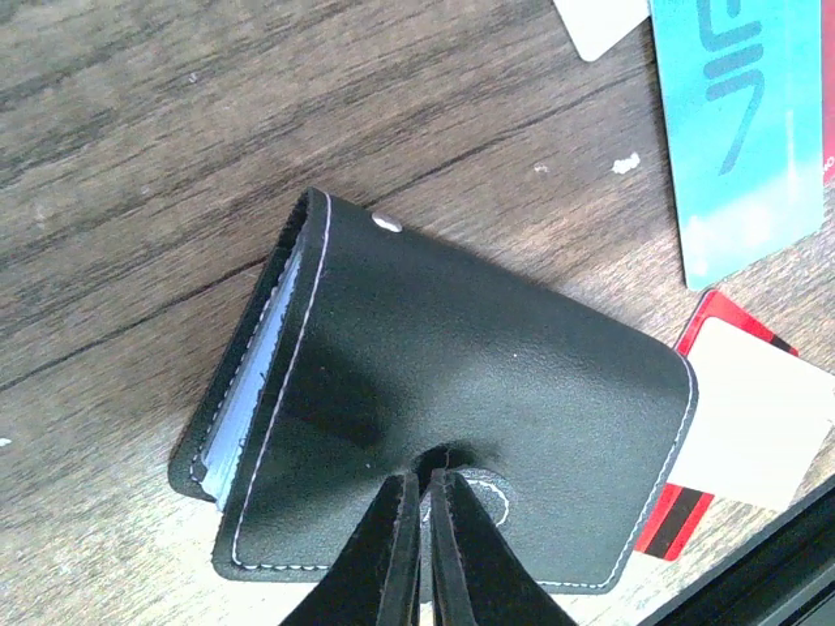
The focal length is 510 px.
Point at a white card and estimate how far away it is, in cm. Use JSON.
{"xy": [763, 416], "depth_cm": 17.5}
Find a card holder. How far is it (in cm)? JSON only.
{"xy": [422, 359], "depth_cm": 10.1}
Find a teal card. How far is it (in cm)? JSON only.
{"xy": [737, 59], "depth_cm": 13.1}
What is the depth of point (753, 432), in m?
0.17
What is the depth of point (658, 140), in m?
0.13
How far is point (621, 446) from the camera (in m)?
0.12
